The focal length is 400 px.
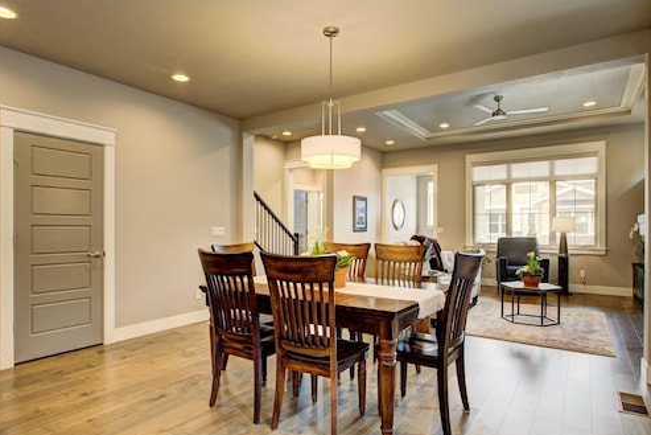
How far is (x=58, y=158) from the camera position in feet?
12.0

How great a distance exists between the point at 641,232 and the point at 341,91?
508 cm

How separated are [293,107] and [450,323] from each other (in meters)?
3.58

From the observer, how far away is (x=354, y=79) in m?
4.12

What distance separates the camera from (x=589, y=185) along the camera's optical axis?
716cm

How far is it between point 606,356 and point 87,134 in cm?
532

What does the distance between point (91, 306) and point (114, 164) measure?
4.77 ft

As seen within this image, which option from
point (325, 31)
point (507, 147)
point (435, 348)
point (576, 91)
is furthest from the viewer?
point (507, 147)

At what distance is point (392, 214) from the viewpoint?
9219 millimetres

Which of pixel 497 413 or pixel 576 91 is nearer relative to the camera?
pixel 497 413

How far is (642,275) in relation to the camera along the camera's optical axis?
5.51m

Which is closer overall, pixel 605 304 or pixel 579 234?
pixel 605 304

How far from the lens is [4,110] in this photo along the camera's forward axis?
331 cm

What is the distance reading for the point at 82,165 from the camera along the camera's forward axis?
3842 millimetres

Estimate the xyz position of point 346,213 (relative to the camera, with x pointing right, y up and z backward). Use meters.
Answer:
(0.40, 0.07, -7.72)

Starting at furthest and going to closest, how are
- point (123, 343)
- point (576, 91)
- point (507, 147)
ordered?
1. point (507, 147)
2. point (576, 91)
3. point (123, 343)

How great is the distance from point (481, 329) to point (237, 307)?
3190mm

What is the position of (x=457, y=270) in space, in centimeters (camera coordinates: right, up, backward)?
(73, -30, -222)

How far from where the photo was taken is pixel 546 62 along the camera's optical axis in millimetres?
3529

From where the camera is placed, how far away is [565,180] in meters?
7.36

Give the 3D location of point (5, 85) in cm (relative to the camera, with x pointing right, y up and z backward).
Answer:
(-272, 112, -335)

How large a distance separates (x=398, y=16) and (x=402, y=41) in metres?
0.39
